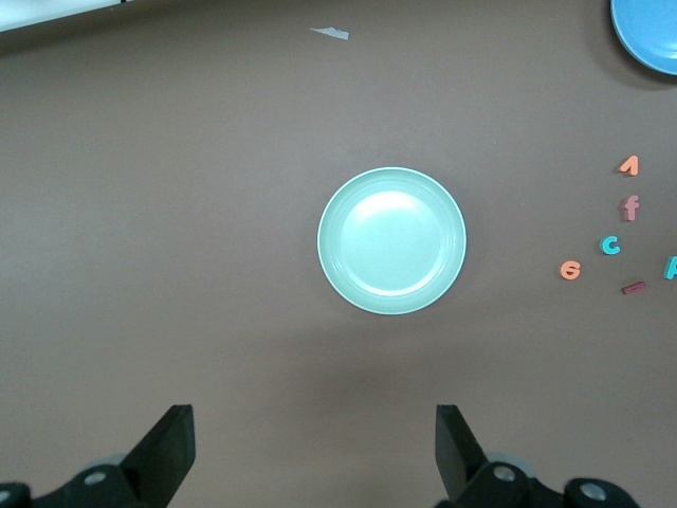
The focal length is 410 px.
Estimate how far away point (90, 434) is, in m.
0.619
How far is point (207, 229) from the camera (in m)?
0.584
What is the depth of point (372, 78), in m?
0.555
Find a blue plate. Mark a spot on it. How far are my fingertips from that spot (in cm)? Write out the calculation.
Where the fingertips would meet: pixel (316, 413), depth ≈ 16.4 cm
Blue plate: pixel (391, 235), depth ≈ 56.2 cm
Forward = object depth - fingertip depth = 56.2 - 16.4 = 39.8 cm
Right of the fingertips ≈ 7.9 cm
Down from the fingertips ≈ -9.4 cm
Distance = sqrt(forward^2 + right^2 + down^2) = sqrt(39.8^2 + 7.9^2 + (-9.4)^2) = 41.7 cm
